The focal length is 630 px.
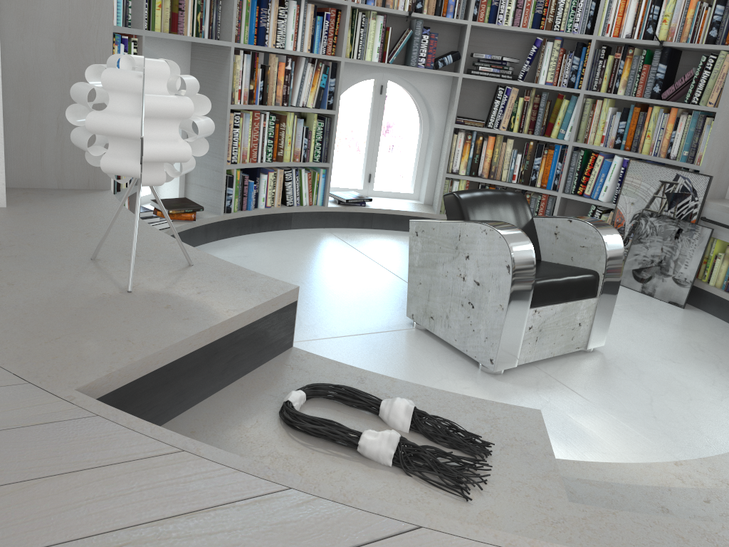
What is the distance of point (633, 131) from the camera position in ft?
14.9

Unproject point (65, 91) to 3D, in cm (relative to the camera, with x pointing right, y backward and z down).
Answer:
(-104, -220, -57)

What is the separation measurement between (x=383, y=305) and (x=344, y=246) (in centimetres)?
110

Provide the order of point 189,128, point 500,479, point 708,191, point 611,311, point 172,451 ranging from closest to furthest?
point 172,451 → point 500,479 → point 189,128 → point 611,311 → point 708,191

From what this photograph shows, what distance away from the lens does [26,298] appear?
4.47ft

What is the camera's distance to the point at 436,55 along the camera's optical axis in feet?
16.6

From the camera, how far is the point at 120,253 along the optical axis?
1.71 metres

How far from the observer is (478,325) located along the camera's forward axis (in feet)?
9.41

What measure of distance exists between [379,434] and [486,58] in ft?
13.5

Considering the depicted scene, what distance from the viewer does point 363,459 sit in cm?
126

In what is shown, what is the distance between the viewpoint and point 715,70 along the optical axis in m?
4.05

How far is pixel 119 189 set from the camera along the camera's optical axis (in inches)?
122

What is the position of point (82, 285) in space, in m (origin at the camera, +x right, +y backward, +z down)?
(-0.65, -1.47, 0.07)

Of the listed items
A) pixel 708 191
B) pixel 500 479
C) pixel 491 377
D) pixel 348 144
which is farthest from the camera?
pixel 348 144

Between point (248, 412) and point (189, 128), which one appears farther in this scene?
point (189, 128)

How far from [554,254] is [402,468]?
7.61 ft

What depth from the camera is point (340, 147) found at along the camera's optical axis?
3156cm

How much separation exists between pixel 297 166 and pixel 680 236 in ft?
8.78

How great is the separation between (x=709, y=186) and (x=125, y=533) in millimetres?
4265

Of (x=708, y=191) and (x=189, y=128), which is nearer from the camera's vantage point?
(x=189, y=128)

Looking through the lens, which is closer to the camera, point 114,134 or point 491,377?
point 114,134

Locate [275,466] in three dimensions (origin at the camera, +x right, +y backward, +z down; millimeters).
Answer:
(-170, -1200, 402)

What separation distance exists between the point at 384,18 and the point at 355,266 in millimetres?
1913
